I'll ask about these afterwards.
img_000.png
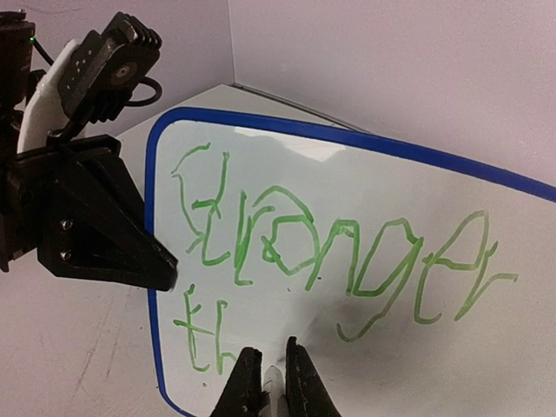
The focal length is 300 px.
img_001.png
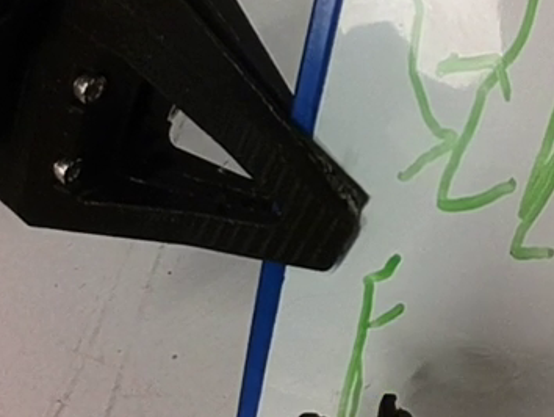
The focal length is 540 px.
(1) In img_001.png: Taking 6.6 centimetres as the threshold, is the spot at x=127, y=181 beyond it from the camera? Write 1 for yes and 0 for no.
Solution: 1
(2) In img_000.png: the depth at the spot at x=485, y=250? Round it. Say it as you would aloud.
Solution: ten centimetres
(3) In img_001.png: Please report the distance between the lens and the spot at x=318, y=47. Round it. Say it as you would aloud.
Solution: eleven centimetres
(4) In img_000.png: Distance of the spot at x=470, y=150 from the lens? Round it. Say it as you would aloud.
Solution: forty centimetres
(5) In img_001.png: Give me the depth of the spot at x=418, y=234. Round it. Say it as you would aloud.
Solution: eleven centimetres
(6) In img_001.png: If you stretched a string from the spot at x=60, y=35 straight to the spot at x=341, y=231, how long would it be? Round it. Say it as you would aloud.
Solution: seven centimetres
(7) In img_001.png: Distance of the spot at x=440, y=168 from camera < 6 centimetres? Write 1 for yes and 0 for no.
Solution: 0
